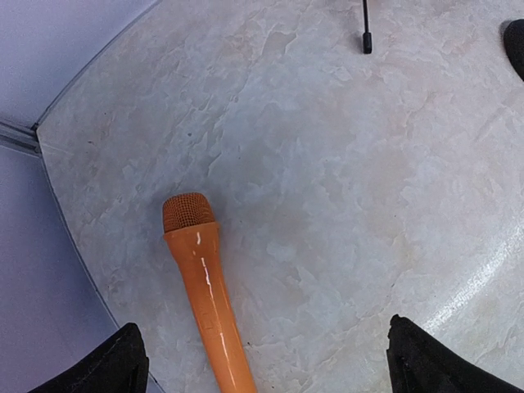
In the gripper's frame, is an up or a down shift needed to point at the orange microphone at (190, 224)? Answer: It's down.
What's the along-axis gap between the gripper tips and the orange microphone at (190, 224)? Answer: That'd be 13cm.
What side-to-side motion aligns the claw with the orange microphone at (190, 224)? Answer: About 6cm left.
